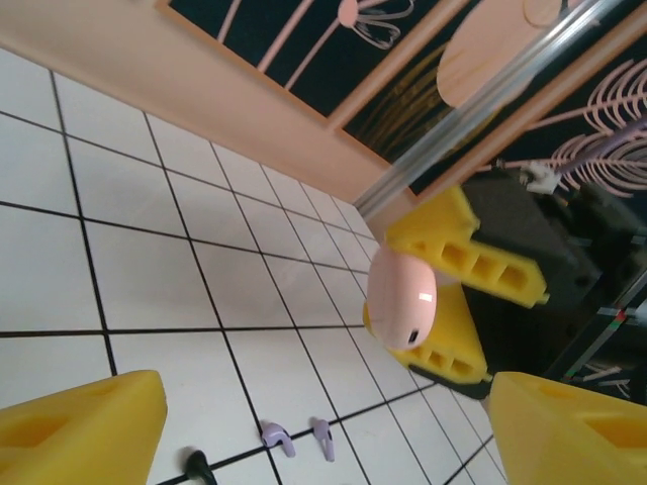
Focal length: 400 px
i need the depth for the pink case at <401, 301> -> about 161 mm
Can you tell me which is farther away, the point at <144, 291> or the point at <301, 390>? -> the point at <301, 390>
Is the point at <220, 383> less than 200 mm from the camera? Return a boolean. -> false
How far off is the pink case at <401, 301> from the point at <301, 390>? -> about 236 mm
what depth is the point at <360, 229> at -> about 798 mm
Give me the range from the camera to the point at <633, 192>. -> about 657 mm
What depth does the camera see the point at <422, 49> at? -> about 646 mm
